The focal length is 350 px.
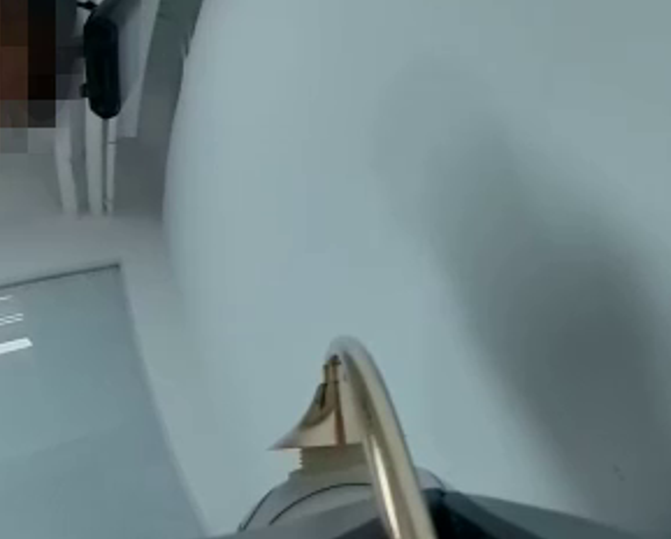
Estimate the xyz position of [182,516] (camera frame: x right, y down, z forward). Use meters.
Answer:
(-0.817, 1.147, 1.488)

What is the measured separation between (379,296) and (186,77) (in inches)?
59.00

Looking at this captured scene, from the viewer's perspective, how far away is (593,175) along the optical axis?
25.0cm

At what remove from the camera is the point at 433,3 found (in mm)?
379

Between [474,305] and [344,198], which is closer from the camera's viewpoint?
[474,305]

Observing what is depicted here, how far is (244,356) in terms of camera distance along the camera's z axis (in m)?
1.072

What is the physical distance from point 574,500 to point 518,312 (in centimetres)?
23.2

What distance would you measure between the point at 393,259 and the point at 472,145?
0.187m

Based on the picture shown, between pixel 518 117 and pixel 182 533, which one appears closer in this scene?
pixel 518 117

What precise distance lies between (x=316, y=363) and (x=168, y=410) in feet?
4.669

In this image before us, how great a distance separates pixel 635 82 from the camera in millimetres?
208

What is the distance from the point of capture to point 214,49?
3.671 ft

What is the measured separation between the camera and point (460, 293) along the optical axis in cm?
39.0

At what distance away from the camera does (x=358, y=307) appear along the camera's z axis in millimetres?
563

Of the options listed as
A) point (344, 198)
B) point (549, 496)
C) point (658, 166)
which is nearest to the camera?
point (658, 166)

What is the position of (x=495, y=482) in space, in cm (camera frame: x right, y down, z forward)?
(19.4, 27.6, 36.7)

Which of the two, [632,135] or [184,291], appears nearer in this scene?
[632,135]

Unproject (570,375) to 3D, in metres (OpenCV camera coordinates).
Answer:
(0.227, 0.103, 0.282)

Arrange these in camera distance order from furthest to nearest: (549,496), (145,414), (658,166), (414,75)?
(145,414) > (414,75) > (549,496) > (658,166)

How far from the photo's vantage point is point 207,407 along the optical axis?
5.785ft

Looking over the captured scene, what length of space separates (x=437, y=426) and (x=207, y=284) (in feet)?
3.671

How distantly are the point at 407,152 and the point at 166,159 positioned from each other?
2.008 metres

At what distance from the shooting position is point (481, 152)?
13.67 inches
